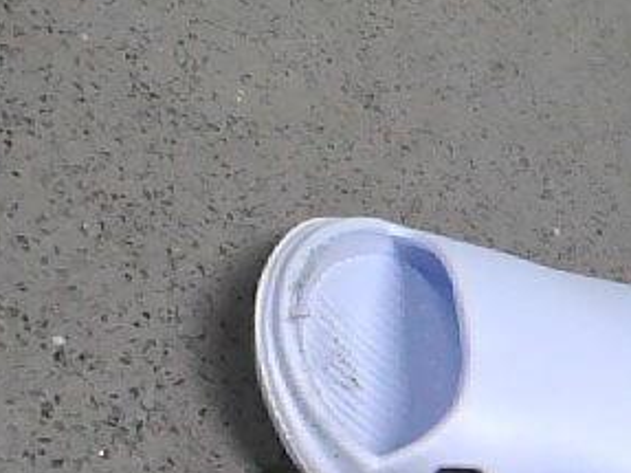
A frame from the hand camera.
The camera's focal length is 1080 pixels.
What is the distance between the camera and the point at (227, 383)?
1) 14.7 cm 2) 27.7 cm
2) 27.7 cm
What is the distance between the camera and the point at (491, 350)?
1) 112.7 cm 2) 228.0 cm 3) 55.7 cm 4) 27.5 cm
4) 27.5 cm
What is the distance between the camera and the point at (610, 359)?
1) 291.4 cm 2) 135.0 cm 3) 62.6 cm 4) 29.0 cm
4) 29.0 cm
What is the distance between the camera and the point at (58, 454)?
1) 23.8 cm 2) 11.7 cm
1) 23.8 cm
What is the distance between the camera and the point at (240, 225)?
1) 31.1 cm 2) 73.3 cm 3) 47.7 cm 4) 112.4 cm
1) 31.1 cm
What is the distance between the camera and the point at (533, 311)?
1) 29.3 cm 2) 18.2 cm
1) 29.3 cm
